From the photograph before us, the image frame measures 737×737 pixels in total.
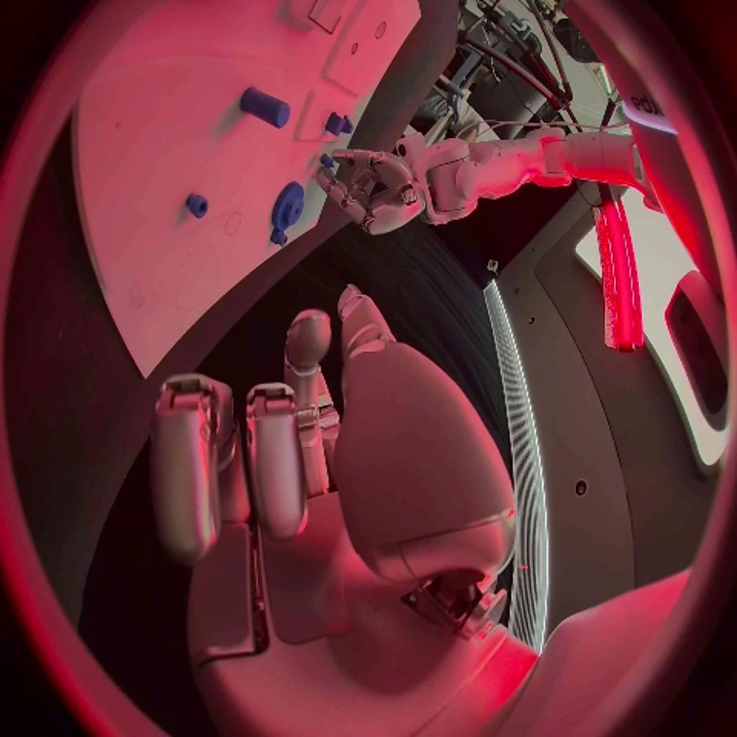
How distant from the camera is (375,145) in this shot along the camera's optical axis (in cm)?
40.8

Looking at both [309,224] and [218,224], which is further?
[309,224]

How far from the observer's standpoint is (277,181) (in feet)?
0.663

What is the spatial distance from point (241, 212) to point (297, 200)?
0.094 metres

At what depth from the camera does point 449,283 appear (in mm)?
1879

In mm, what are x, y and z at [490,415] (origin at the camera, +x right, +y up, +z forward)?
(1044, -310, 1475)

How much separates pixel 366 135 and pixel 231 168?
1.134 ft

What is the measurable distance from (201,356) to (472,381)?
161.2 cm

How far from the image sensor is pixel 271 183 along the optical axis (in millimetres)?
195

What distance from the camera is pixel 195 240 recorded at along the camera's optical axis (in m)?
0.141

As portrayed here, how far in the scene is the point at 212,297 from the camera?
0.219m

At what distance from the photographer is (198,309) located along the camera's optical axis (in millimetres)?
203

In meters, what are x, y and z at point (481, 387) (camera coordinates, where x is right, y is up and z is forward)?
(0.975, -0.130, 1.525)

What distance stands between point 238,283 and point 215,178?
0.162m

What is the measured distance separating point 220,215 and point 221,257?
49mm

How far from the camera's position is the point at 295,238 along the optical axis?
0.363m

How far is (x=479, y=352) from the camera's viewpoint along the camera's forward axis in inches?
69.76

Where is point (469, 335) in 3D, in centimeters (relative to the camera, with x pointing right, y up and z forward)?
(98.0, 23.8, 173.9)

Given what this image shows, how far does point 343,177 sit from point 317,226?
11.6cm
